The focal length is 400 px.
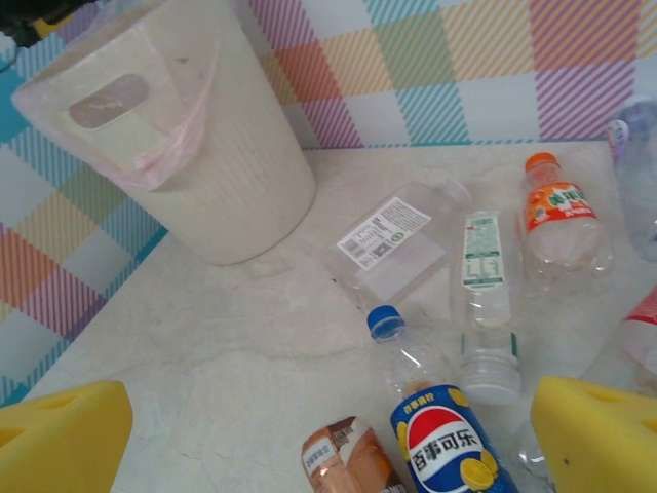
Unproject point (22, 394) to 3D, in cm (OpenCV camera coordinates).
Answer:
(-48.1, 23.4, 63.7)

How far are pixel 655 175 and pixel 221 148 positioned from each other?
0.41 m

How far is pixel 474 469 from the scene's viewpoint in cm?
23.5

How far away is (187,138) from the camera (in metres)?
0.42

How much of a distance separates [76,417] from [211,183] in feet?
1.39

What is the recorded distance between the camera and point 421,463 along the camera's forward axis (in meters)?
0.25

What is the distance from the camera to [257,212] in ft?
1.71

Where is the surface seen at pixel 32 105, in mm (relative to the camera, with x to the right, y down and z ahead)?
(-283, -139, 388)

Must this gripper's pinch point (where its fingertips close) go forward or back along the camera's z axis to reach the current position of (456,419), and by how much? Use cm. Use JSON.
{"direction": "forward", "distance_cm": 16.7}

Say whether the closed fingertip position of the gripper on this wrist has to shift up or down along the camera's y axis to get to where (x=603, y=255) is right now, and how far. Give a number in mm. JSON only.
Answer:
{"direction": "up", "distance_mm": 30}

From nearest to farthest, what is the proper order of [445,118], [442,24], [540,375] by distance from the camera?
[540,375]
[442,24]
[445,118]

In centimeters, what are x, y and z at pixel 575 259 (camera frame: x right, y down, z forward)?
(19.3, 0.9, 30.6)

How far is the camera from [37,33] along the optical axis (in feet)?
1.40

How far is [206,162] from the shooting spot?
0.46 m

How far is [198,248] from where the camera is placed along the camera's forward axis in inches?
22.18

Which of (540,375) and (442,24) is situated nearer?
(540,375)

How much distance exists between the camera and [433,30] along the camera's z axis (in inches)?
17.92

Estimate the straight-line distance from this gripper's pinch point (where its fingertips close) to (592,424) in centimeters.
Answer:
5.2

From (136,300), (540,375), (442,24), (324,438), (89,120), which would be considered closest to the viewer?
(324,438)

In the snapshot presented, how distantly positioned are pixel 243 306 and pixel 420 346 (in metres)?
0.25

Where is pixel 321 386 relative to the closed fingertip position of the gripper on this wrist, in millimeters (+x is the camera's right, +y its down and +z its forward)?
(-3, 97, 290)

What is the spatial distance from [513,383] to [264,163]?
0.36 m

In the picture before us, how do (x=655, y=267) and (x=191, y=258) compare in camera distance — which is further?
(x=191, y=258)

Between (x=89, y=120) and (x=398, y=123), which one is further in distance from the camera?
(x=398, y=123)

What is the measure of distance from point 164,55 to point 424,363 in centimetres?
36.5

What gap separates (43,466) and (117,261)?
0.74m

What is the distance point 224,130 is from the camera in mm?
452
